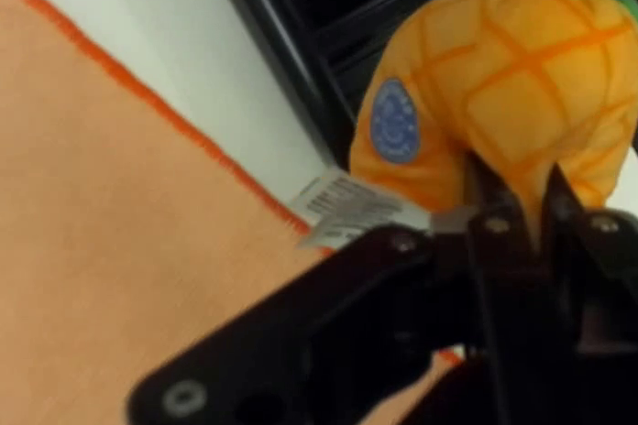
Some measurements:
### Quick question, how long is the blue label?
2.2 centimeters

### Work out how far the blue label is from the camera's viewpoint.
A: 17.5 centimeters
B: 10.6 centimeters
A

